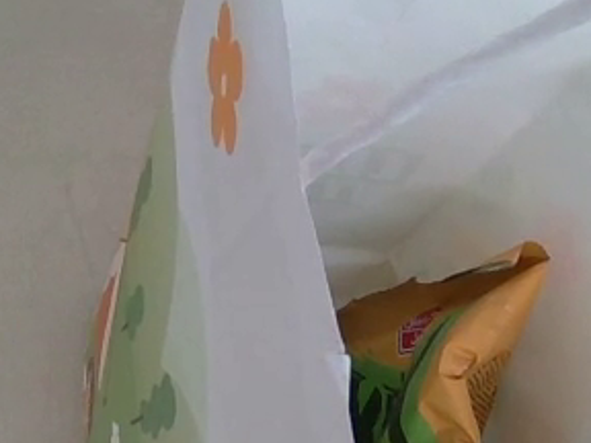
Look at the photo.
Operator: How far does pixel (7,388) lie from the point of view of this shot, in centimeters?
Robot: 33.6 cm
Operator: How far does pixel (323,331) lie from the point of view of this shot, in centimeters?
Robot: 10.9 cm
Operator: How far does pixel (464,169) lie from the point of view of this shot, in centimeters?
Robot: 26.5 cm
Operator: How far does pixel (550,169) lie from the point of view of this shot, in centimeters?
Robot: 24.7 cm
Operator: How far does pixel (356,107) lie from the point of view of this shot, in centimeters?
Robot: 22.9 cm
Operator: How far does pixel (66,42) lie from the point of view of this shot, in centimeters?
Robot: 40.6 cm
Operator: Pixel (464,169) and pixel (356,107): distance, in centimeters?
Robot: 5.5 cm
